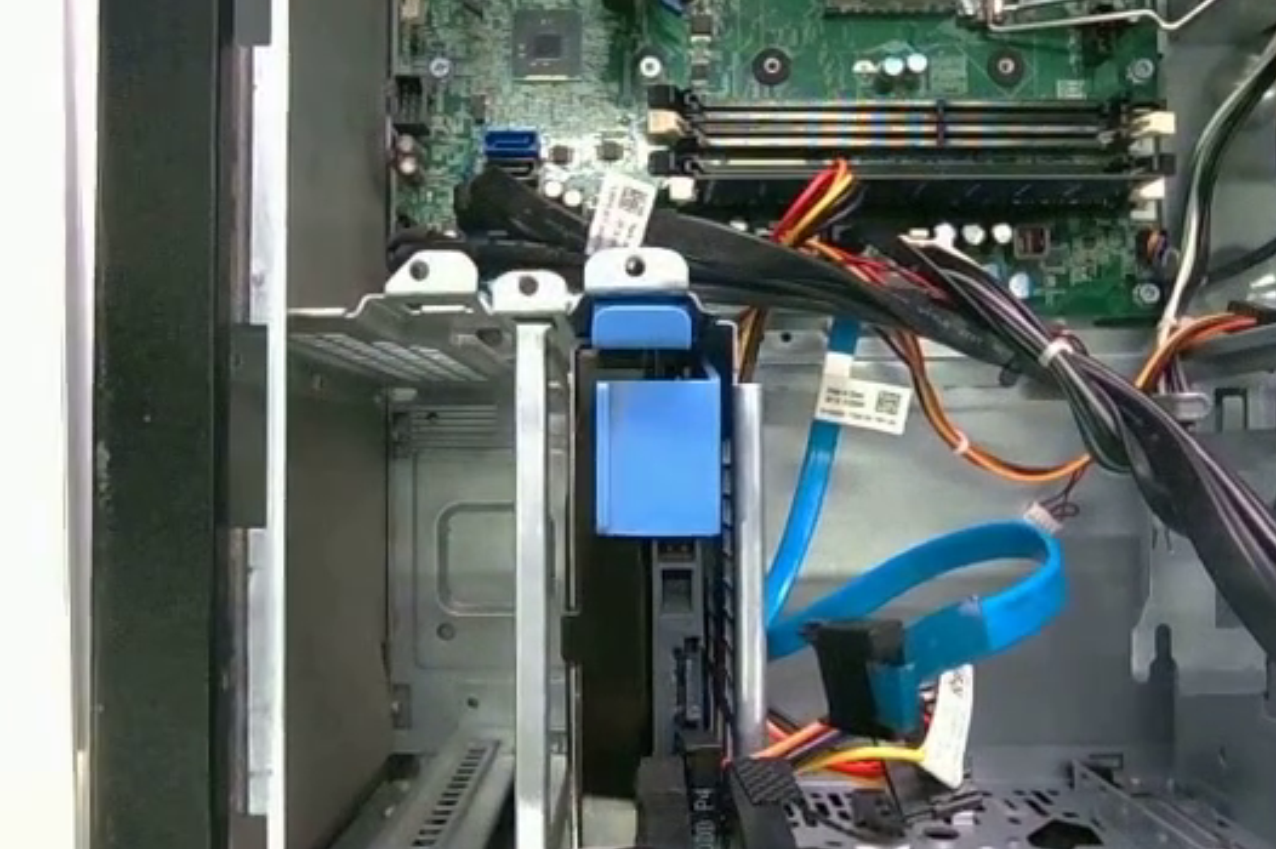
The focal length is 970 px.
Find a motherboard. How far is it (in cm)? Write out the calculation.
Location: (714, 20)
Edges: (391, 81), (1158, 81)
Size in the image = 1158 - 391 = 767 px
True size ≈ 24.2 cm
Depth = focal length * true size / size in the image = 970 * 24.2 / 767 = 30.6 cm
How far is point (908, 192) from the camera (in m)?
0.283
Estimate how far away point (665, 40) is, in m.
0.305
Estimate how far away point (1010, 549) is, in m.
0.186
